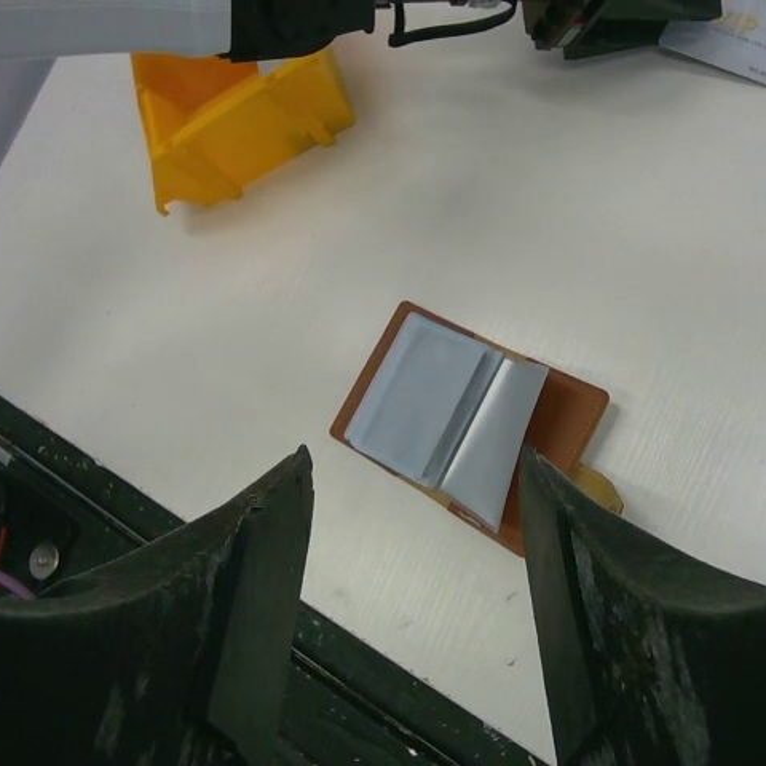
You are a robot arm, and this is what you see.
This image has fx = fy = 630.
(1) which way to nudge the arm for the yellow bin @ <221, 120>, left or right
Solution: Left
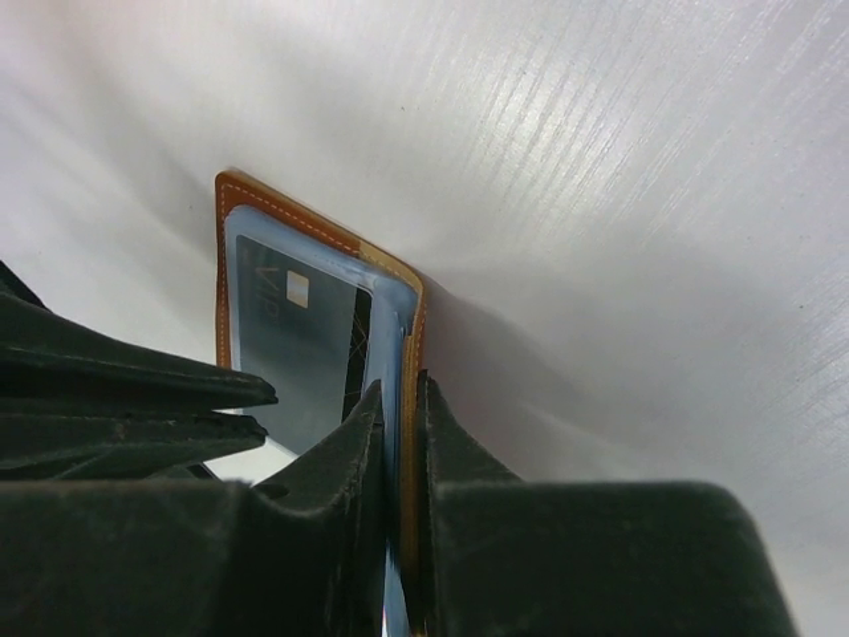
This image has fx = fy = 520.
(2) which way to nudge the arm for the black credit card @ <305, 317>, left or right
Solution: Left
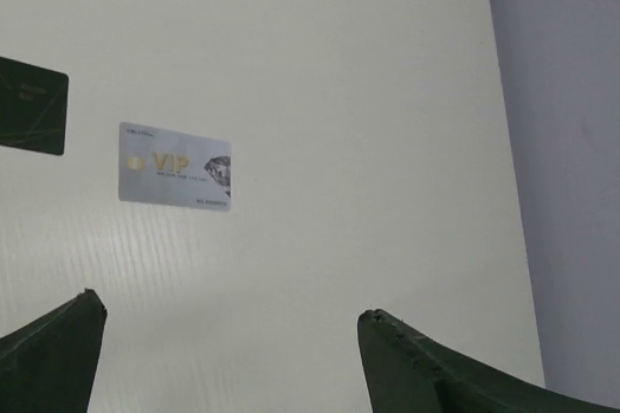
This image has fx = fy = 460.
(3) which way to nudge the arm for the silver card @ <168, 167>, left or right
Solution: Left
